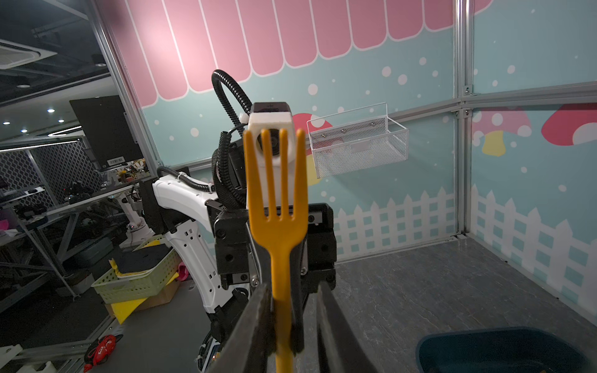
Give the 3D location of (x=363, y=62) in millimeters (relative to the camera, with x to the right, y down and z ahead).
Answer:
(217, -334, 645)

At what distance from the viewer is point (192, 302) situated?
0.708 meters

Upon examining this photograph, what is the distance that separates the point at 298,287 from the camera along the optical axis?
101 mm

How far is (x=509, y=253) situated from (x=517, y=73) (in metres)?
0.466

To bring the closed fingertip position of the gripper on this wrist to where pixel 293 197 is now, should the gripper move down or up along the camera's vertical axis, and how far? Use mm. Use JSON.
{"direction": "up", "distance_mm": 43}

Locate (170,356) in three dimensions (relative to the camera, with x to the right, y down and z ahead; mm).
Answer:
(-321, 437, 547)

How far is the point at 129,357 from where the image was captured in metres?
0.569

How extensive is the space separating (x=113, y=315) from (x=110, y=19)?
89.4cm

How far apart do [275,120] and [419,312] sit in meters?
0.597

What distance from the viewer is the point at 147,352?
1.879 feet

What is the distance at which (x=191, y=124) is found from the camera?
2.287 ft

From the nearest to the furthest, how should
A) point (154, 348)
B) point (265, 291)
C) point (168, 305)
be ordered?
point (265, 291) < point (154, 348) < point (168, 305)

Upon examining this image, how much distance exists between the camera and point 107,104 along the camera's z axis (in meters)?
0.750

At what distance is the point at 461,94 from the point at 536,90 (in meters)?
0.210

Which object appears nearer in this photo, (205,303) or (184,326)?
(205,303)

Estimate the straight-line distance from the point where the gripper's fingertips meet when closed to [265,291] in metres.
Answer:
0.015

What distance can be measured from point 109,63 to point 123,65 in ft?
0.115

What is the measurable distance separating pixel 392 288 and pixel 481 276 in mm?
229

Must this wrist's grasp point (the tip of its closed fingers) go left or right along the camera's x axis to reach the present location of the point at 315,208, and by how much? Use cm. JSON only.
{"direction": "right", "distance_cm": 2.1}

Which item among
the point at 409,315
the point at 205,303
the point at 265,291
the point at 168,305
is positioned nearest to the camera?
the point at 265,291

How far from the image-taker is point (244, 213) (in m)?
0.173

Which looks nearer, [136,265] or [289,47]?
[289,47]

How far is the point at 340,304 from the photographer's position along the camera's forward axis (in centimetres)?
58.0

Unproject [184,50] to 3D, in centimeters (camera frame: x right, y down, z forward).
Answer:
(-33.4, -36.9, 64.3)

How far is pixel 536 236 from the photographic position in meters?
0.529

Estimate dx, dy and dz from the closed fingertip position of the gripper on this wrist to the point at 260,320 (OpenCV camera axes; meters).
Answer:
(-0.010, -0.004, -0.021)

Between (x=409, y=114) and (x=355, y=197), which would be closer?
(x=409, y=114)
